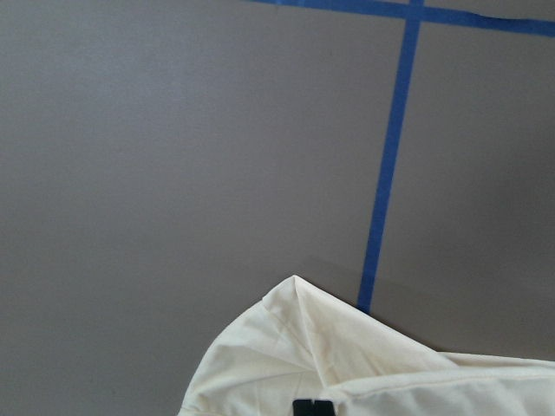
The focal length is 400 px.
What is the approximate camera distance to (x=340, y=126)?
11.38 inches

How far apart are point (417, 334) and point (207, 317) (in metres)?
0.159

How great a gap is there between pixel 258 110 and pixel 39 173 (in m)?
0.187

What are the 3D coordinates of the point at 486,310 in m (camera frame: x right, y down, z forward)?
(0.148, 0.074, 0.287)

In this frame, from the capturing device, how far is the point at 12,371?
0.343 meters

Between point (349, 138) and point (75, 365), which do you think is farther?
point (75, 365)

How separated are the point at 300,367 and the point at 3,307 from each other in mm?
256

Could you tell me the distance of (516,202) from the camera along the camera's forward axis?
10.92 inches

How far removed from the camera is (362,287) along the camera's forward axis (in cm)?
29.8

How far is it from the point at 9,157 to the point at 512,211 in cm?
38.8

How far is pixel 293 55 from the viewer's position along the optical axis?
289 mm

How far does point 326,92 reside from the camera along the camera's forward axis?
28.8cm

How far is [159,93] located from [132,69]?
0.093 feet

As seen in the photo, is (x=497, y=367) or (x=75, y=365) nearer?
(x=497, y=367)

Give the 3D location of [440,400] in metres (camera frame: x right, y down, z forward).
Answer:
(0.115, 0.139, 0.286)

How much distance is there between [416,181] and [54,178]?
0.924 feet

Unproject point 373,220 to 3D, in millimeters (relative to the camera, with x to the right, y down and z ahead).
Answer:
(69, 10, 292)

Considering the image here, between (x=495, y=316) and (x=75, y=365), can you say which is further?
(x=75, y=365)

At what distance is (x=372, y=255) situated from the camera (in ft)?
0.966

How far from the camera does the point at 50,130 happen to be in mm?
320

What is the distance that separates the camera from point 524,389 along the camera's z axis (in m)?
0.280
